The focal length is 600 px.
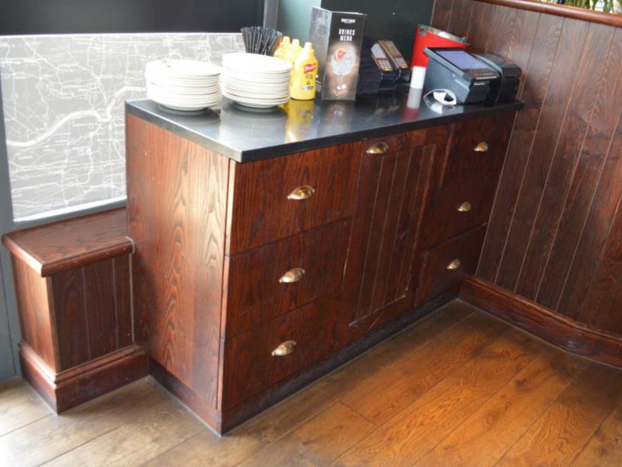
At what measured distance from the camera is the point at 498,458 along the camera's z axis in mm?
1805

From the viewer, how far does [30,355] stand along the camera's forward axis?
1.89 meters

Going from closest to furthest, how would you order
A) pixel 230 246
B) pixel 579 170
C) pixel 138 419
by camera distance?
pixel 230 246
pixel 138 419
pixel 579 170

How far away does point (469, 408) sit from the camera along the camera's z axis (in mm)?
2007

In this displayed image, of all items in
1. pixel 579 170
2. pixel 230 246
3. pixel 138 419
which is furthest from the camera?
pixel 579 170

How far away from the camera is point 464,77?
6.97 ft

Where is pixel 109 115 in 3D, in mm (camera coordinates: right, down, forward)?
(-631, -370, 1925)

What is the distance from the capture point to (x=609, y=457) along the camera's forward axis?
73.1 inches

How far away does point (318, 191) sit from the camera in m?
1.68

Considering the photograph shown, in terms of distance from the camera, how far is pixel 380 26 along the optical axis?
2.35m

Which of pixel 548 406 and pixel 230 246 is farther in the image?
pixel 548 406

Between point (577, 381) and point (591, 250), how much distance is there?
0.50 meters

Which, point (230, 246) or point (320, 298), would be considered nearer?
point (230, 246)

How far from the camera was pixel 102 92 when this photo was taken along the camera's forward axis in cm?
188

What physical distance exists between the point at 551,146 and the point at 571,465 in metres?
1.18

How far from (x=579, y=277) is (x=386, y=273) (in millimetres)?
821

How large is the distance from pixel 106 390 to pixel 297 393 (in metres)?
0.61

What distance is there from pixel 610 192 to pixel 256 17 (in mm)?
1453

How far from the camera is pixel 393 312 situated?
2.27 m

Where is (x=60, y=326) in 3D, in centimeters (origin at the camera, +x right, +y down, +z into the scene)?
(-71, 27, 175)

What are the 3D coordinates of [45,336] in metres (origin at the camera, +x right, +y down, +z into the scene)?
(-0.77, 0.30, 1.79)

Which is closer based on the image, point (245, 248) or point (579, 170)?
point (245, 248)

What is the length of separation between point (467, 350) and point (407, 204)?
2.24 ft
